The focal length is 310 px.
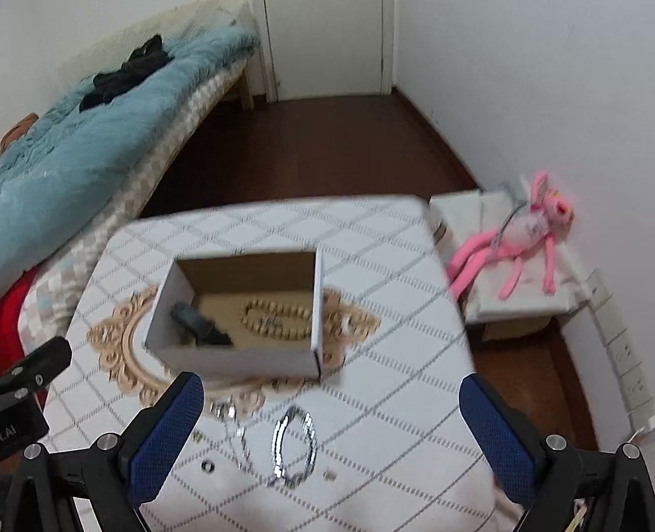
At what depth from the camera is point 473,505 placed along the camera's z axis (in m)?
0.207

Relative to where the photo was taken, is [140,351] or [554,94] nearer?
[140,351]

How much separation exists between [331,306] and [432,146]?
1483 millimetres

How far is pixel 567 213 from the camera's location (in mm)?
585

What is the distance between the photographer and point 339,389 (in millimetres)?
303

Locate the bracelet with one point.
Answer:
(294, 441)

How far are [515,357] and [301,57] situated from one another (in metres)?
2.203

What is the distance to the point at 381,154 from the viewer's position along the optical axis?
1.481 meters

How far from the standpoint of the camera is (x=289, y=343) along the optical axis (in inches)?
13.35

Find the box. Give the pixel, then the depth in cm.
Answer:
(238, 357), 27.6 cm

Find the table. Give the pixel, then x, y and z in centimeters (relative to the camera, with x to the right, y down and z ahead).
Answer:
(384, 448), at (5.5, 17.5, 25.8)

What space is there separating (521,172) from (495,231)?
0.887 ft

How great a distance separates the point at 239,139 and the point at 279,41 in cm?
83.9

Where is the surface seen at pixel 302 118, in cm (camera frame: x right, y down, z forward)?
(-16.1, -95.3, 184.5)

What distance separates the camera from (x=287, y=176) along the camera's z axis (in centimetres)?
138.6

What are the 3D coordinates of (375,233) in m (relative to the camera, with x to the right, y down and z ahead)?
(0.070, -0.049, 0.451)

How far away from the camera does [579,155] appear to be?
1.802 feet

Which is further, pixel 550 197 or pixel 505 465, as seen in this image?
pixel 550 197

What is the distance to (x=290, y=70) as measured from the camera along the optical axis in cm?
193.4

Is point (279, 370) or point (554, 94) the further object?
point (554, 94)
